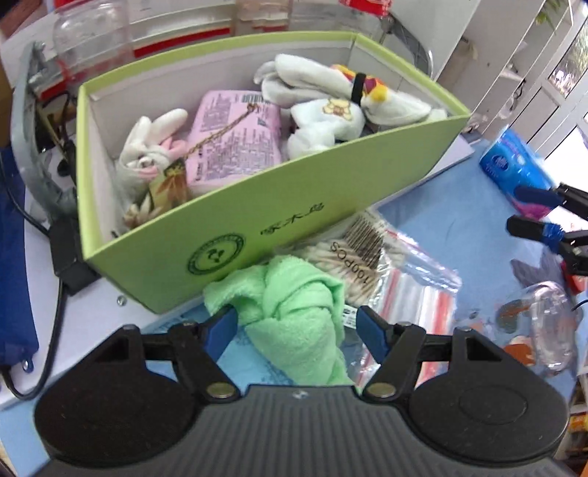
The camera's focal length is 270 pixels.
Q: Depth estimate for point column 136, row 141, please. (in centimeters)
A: 16.1 cm.
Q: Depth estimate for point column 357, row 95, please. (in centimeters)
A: 19.6 cm.
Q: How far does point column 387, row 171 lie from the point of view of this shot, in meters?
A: 0.183 m.
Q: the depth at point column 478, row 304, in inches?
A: 8.8 in.
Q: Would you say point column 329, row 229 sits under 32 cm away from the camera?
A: Yes.
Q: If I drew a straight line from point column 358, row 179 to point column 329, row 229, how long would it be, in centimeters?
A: 4.1 cm.
